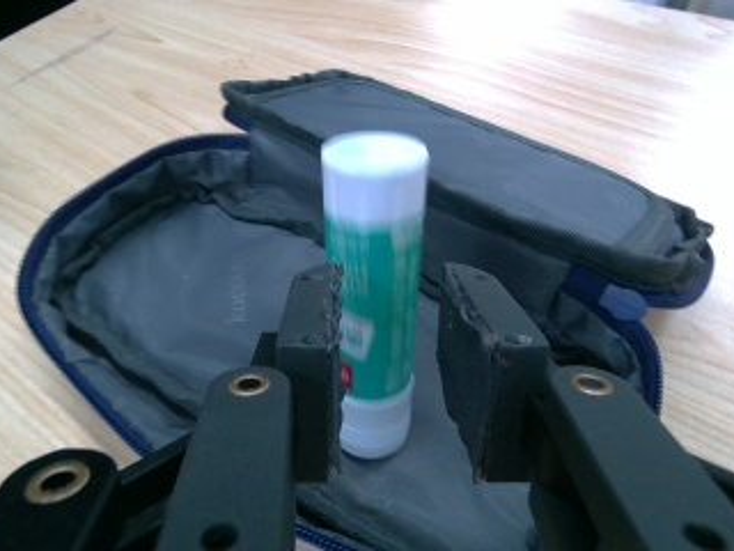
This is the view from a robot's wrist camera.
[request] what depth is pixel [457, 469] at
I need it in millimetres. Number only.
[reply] 162
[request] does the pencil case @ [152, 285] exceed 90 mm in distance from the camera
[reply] Yes.
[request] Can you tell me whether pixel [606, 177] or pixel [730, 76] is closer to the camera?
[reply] pixel [606, 177]
